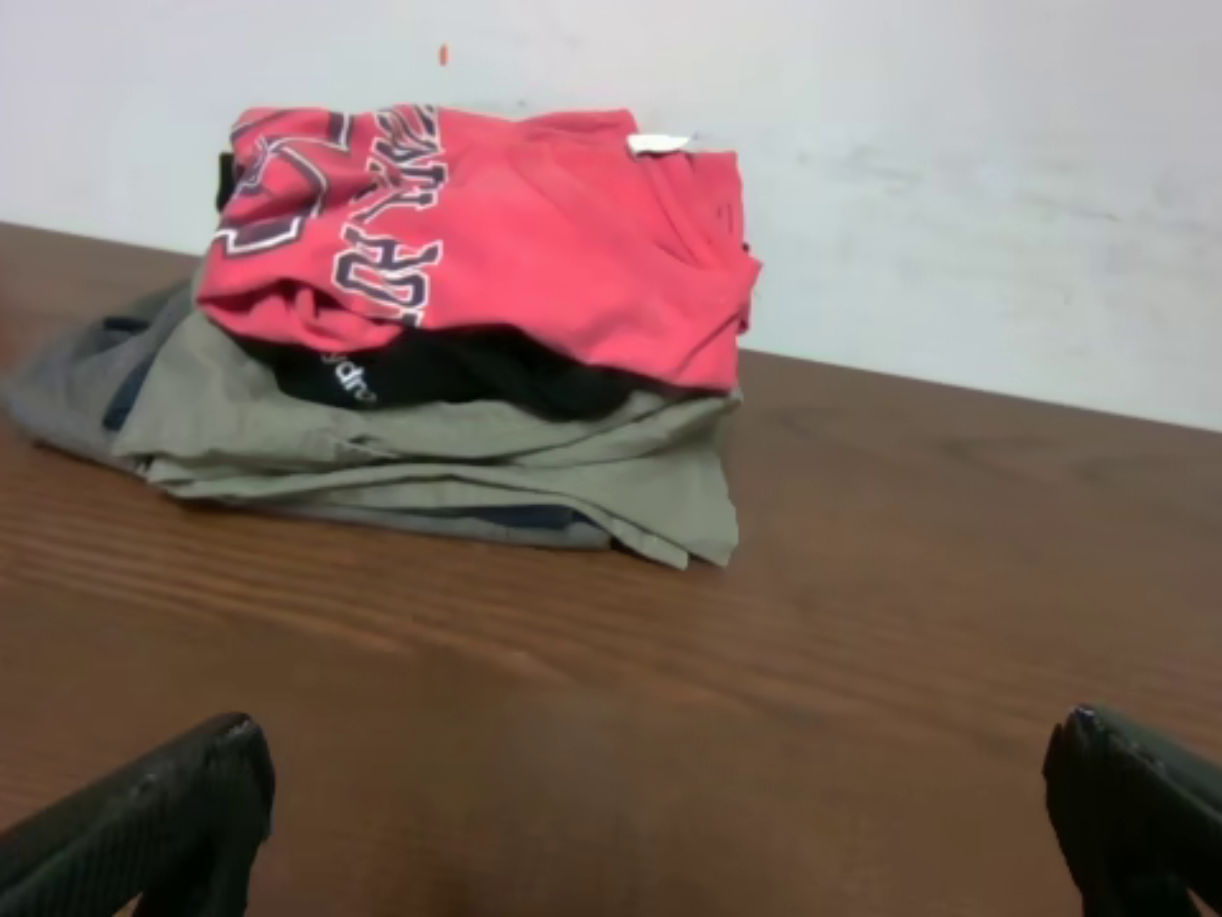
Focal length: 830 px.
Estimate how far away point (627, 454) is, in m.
0.39
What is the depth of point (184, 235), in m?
0.62
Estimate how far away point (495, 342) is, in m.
0.36
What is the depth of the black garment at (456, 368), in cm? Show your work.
True size ≈ 17.2 cm
Edges: (254, 358), (648, 379)
Size in the image = √((648 - 254)² + (379 - 358)²) = 395 px
Distance = focal length × true size / size in the image = 830 × 17.2 / 395 = 36.1 cm
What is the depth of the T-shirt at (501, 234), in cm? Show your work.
True size ≈ 23.1 cm
Edges: (225, 207), (752, 259)
Size in the image = √((752 - 225)² + (259 - 207)²) = 530 px
Distance = focal length × true size / size in the image = 830 × 23.1 / 530 = 36.2 cm
